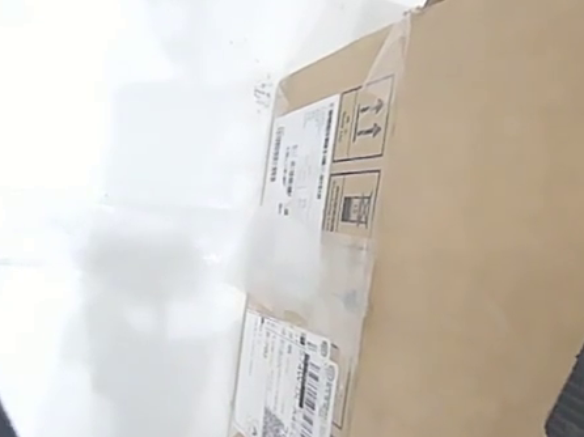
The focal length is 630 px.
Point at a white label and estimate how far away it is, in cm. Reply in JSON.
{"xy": [299, 158], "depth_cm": 33.7}
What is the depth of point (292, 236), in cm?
33.7
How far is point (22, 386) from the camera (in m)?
0.367
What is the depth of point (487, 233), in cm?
19.6
